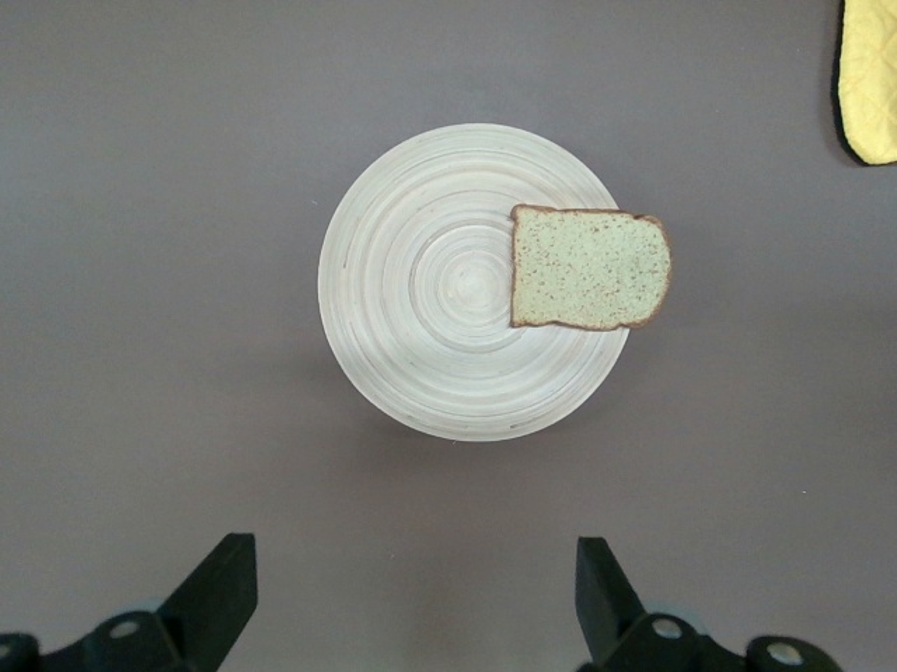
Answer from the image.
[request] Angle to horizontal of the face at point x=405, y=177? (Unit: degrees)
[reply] 17 deg
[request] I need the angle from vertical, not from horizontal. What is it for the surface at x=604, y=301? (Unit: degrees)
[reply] 71 deg
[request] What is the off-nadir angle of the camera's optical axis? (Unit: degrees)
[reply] 11 deg
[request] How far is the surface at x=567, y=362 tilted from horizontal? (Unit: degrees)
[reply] 20 deg
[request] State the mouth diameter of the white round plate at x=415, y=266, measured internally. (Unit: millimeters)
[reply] 278 mm
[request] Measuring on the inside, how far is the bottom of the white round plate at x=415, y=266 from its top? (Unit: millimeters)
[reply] 29 mm
